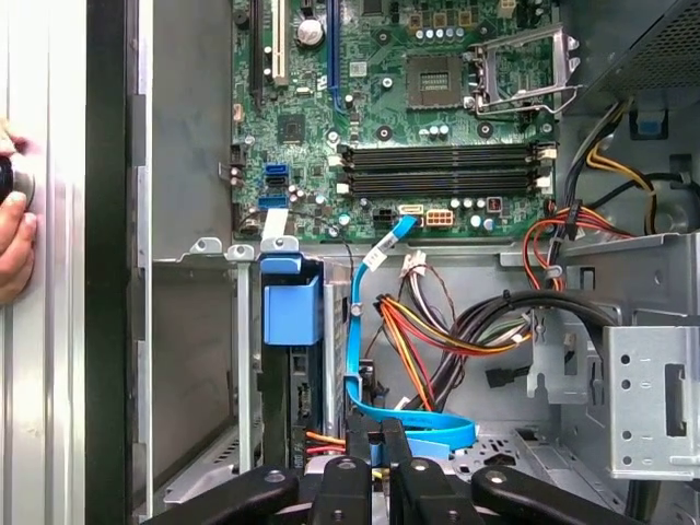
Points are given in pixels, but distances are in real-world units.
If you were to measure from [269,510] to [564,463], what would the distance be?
0.839ft

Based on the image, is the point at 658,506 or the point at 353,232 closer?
the point at 658,506

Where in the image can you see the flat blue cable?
[353,333]

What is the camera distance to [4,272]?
0.346 meters

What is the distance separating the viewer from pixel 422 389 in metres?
0.261

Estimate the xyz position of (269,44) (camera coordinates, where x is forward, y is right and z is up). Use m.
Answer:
(0.335, -0.063, 0.175)

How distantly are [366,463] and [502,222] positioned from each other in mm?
239

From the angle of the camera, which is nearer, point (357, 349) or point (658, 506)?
point (658, 506)

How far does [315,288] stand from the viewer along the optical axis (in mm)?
195

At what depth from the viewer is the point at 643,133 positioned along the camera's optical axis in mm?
317

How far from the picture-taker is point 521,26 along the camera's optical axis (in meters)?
0.317

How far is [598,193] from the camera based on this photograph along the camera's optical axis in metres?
0.319

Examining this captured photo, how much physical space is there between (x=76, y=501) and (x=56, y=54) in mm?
390

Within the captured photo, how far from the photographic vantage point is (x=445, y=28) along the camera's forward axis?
32.3 centimetres

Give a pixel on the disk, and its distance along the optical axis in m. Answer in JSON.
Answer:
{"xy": [293, 362], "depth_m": 0.195}

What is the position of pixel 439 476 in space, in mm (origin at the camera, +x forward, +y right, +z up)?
(104, 22, -51)

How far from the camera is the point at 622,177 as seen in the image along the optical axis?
0.318 metres

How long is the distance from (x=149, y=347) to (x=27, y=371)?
0.907 ft

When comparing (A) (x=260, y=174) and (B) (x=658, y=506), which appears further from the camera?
(A) (x=260, y=174)
